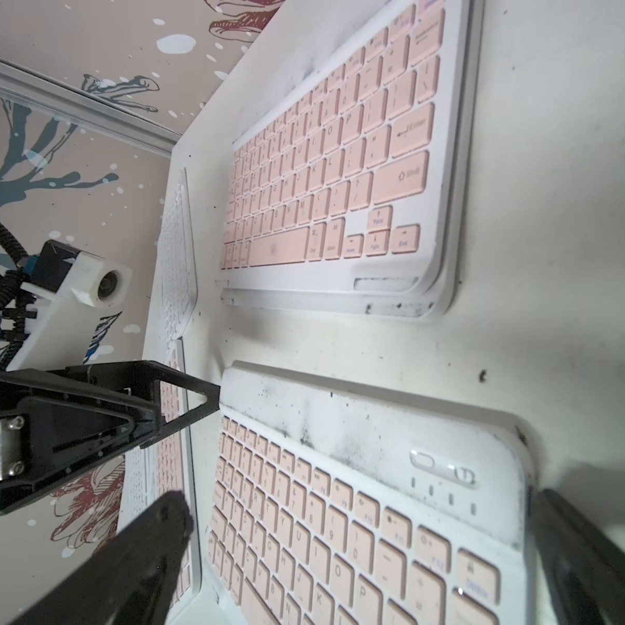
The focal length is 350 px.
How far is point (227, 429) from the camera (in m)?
0.275
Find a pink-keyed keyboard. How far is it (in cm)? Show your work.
Location: (338, 207)
Edge pixels: (334, 309), (353, 38)
Apparent span = √((353 - 334)² + (309 - 38)²) = 272 px
Physical span ≈ 13.2 cm
Distance from the camera = focal length · physical span / apparent span = 350 · 13.2 / 272 = 17.0 cm
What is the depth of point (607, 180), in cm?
9.6
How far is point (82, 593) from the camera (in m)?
0.063
